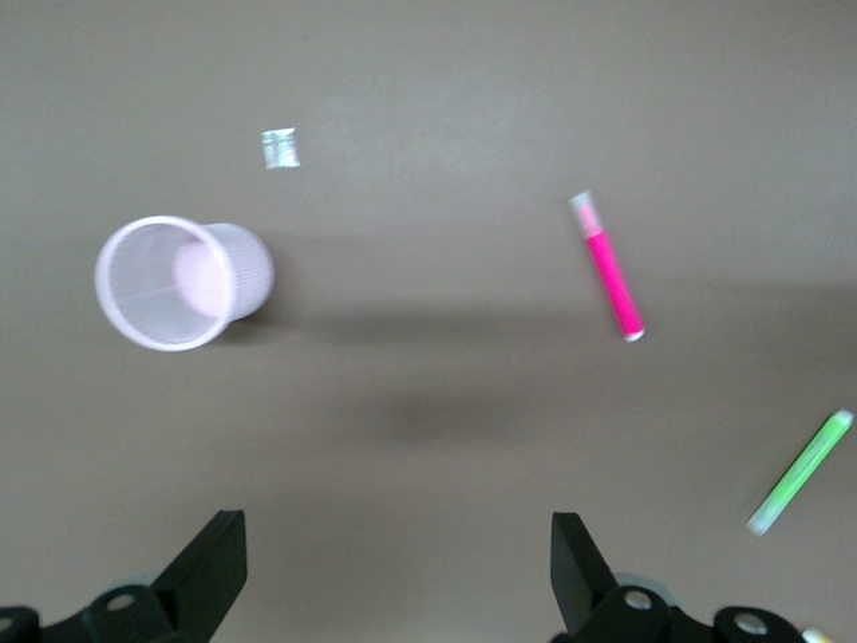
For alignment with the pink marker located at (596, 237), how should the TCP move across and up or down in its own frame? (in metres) It's 0.144 metres to the right and 0.112 metres up.
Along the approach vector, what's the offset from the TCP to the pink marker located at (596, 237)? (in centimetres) 27.1 centimetres forward.
